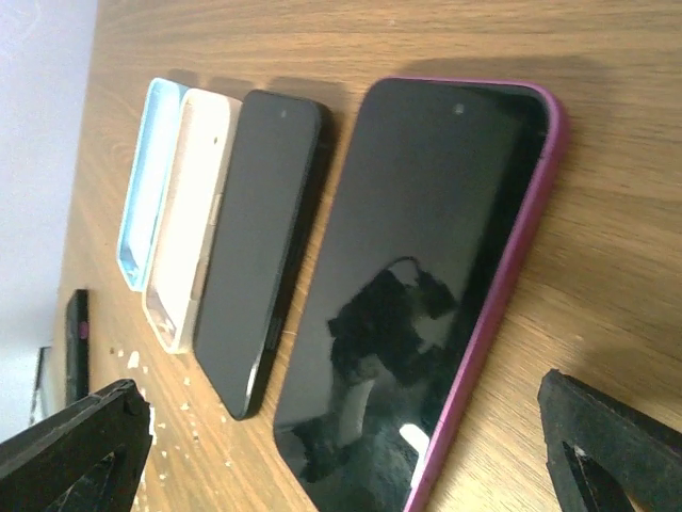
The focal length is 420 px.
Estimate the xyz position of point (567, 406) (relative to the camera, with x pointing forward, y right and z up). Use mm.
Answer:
(84, 45, -30)

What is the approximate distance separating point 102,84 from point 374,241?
20.81 inches

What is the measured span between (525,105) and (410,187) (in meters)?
0.038

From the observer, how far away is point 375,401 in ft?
0.420

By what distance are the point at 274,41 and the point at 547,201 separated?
0.535 ft

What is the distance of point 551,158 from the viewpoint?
9.3 cm

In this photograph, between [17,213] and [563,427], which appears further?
[17,213]

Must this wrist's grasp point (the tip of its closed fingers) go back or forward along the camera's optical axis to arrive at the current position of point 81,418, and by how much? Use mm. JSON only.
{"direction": "back", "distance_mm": 23}

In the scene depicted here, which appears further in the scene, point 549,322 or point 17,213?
point 17,213

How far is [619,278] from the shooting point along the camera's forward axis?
0.089 meters

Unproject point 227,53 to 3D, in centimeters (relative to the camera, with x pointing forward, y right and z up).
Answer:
(24.4, -6.8, 12.0)

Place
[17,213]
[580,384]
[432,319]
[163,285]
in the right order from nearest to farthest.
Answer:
[580,384], [432,319], [163,285], [17,213]

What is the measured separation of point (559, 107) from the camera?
92 mm

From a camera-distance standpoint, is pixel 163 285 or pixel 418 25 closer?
pixel 418 25

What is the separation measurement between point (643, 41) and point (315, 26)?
0.425 feet

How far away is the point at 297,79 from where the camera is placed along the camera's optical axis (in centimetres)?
18.7

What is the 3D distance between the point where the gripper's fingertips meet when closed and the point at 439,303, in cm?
3.7

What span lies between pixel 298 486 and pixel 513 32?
6.88 inches

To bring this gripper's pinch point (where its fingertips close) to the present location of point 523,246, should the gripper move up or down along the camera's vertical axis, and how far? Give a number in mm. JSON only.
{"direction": "up", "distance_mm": 35}

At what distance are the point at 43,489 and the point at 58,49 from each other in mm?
731

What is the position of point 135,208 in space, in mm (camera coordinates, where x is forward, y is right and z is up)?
(337, -168, 40)

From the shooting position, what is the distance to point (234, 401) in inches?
7.66

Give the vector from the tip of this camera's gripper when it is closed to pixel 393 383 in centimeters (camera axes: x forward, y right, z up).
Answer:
(2.7, 1.5, -0.4)

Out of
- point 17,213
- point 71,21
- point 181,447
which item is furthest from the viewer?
point 17,213

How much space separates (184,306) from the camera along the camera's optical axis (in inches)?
9.21

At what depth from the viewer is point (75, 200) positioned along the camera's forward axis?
602 mm

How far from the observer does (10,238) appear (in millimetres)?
648
